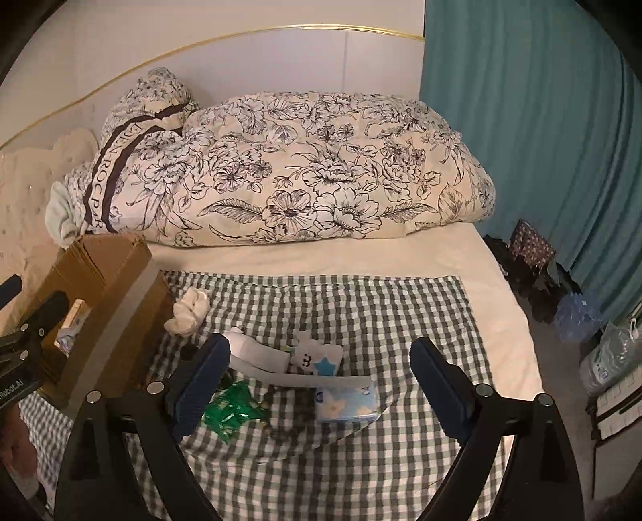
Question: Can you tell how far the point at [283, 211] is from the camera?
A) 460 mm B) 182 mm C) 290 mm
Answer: A

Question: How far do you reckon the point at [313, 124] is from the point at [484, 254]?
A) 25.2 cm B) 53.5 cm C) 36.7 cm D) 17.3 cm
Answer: B

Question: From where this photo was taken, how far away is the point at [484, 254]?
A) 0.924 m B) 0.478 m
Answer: B

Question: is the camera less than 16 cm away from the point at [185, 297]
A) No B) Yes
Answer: A

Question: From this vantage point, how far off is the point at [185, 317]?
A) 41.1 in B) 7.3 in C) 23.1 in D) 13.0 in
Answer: D

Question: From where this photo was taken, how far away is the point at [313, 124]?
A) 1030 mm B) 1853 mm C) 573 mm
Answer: C

